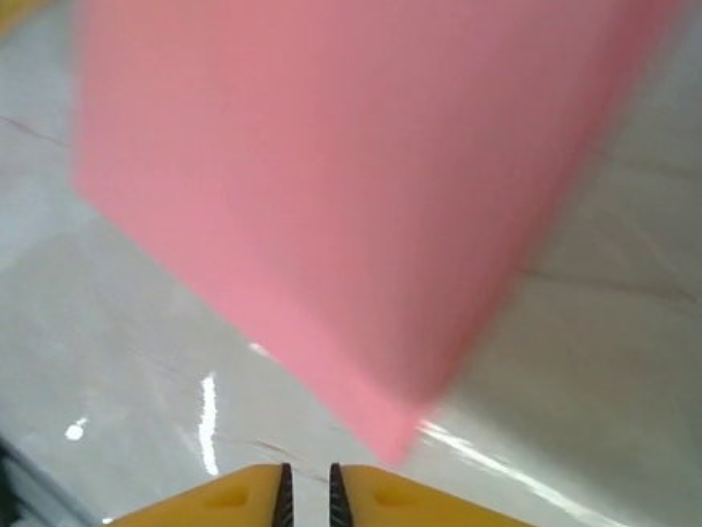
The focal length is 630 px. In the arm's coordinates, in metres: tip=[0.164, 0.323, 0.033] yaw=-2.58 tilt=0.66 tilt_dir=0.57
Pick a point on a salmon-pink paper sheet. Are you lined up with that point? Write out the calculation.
Salmon-pink paper sheet: pixel (352, 77)
Spot straight below the gripper: (401, 403)
Error right in the picture ≈ -0.011 m
Error up in the picture ≈ 0.055 m
Picture right, in the arm's axes = (cos(yaw), sin(yaw)) = (cos(-2.58), sin(-2.58)) = (-0.846, -0.533)
Picture up, in the arm's axes = (-sin(yaw), cos(yaw)) = (0.533, -0.846)
Move = error right × picture right + error up × picture up = -0.011 × (-0.846, -0.533) + 0.055 × (0.533, -0.846) = (0.039, -0.041) m
New position = tip + move = (0.164, 0.323) + (0.039, -0.041) = (0.203, 0.282) m
Distance to move = √(0.039² + (-0.041)²) = 0.057 m
Lined up (within 0.02 m)? 0.057 ≥ 0.02, so no
